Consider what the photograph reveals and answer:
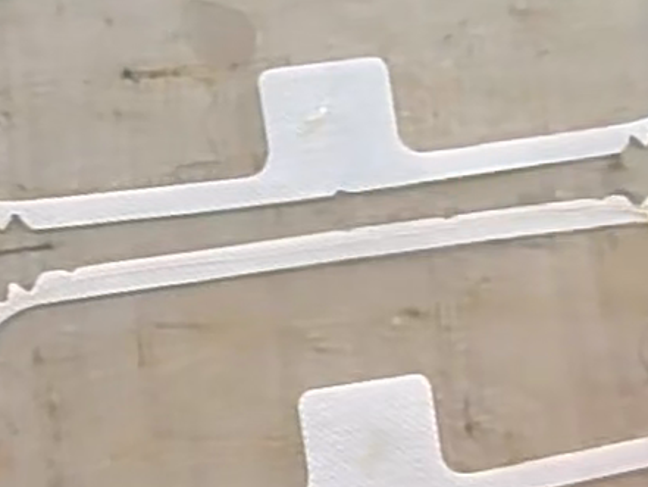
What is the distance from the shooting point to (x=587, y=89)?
262 millimetres

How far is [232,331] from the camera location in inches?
9.60

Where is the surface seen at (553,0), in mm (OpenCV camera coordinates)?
(59, -62, 263)

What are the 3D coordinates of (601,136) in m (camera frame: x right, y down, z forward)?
(0.070, -0.027, 0.260)

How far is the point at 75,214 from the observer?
9.43 inches

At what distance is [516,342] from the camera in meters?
0.25

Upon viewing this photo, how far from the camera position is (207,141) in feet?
0.81

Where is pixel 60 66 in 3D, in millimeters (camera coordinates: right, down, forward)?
(-63, -42, 243)

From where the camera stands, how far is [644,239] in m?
0.26

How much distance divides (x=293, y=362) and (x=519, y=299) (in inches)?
2.29

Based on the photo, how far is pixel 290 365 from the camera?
0.803 feet

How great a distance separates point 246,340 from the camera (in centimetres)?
24.4

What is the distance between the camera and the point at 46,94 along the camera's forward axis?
0.24 metres
